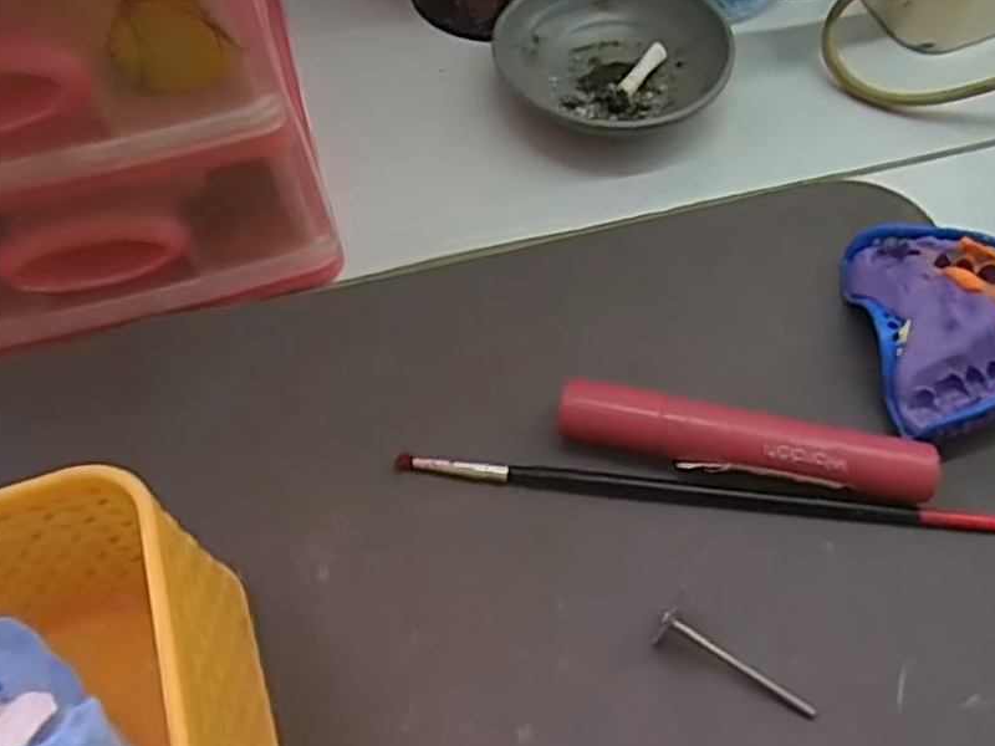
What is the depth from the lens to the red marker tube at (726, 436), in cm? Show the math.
Opposite edges: (559, 405), (940, 478)
Physical size across the line of sight: about 11.1 cm
Size in the image = sqrt((940 - 559)^2 + (478 - 405)^2) = 388 px
Focal length: about 840 px
Depth = focal length * physical size / size in the image = 840 * 11.1 / 388 = 24.0 cm
